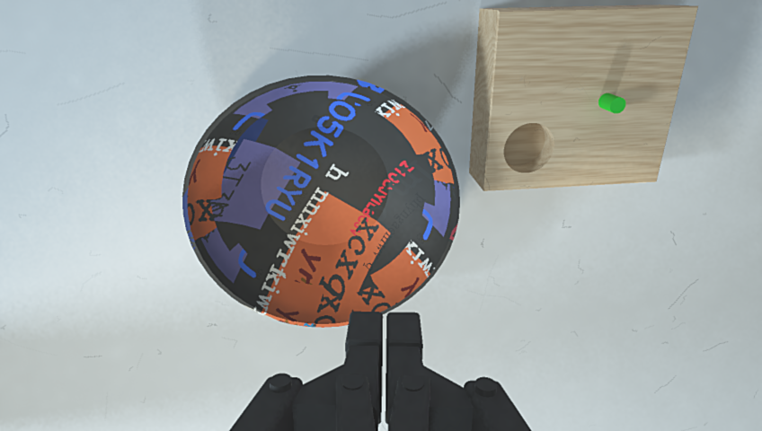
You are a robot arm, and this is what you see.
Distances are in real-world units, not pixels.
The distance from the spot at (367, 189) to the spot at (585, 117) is 3.6 in.
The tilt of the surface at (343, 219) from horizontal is 0°.
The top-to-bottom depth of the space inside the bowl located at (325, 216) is 1.1 in.
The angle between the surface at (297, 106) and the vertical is 45°.
